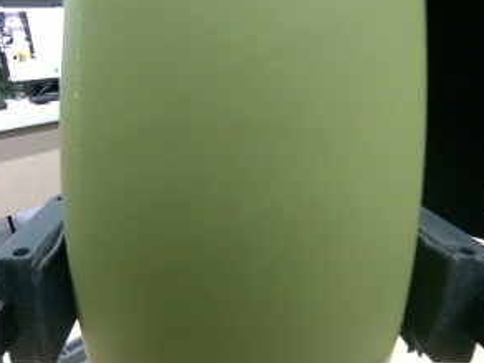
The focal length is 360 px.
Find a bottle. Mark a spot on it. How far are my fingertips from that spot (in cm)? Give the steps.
Where the fingertips would meet: pixel (227, 204), depth ≈ 11.4 cm
Bottle: pixel (244, 181), depth ≈ 5.1 cm
Forward = object depth − fingertip depth = 5.1 − 11.4 = -6.3 cm
Right of the fingertips ≈ -0.3 cm
Down from the fingertips ≈ -0.7 cm
Total distance = √(forward² + right² + down²) = √((-6.3)² + (-0.3)² + (-0.7)²) = 6.3 cm
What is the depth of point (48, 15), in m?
1.71
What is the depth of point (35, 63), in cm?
173.4
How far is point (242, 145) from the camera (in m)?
0.05
